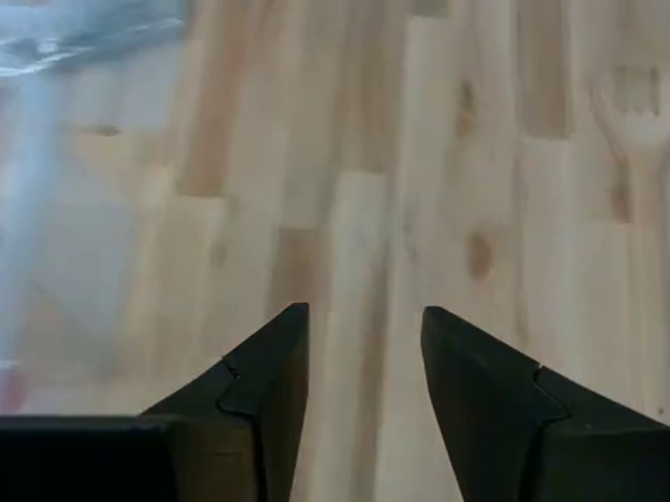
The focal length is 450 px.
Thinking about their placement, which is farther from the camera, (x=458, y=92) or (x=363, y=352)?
(x=458, y=92)

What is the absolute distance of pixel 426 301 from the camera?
1.081 feet

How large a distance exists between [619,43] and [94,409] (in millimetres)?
499

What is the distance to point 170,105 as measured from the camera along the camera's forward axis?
0.366 m

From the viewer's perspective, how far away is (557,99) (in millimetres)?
366

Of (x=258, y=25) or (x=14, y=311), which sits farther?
(x=258, y=25)

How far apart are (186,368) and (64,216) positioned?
0.153 meters

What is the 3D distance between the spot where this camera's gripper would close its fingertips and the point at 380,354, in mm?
219

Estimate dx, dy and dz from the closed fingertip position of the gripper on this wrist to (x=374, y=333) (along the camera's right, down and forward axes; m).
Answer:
(0.020, 0.040, 0.215)

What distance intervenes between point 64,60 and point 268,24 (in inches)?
6.78

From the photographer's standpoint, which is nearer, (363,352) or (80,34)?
(363,352)

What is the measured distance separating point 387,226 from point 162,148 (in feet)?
0.618

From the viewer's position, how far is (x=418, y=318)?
327 millimetres

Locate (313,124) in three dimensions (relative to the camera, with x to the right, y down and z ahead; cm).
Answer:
(-1.7, -10.1, 36.2)

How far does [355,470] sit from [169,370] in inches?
5.78

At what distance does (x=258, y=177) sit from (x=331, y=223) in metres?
0.068

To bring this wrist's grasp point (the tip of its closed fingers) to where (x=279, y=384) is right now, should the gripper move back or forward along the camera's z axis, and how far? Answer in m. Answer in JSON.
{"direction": "back", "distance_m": 0.038}

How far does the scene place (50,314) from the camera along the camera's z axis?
327mm

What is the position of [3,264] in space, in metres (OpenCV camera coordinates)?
(-0.252, 0.010, 0.336)

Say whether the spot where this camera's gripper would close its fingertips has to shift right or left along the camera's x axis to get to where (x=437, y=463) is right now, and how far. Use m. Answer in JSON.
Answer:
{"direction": "right", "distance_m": 0.061}

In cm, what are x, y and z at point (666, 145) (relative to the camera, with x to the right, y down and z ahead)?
(25.9, -8.2, 35.5)

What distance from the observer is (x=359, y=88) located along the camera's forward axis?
0.369 meters

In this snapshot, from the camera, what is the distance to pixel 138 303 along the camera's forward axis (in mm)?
329

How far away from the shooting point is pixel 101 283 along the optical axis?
332 millimetres

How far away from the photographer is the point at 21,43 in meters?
0.371
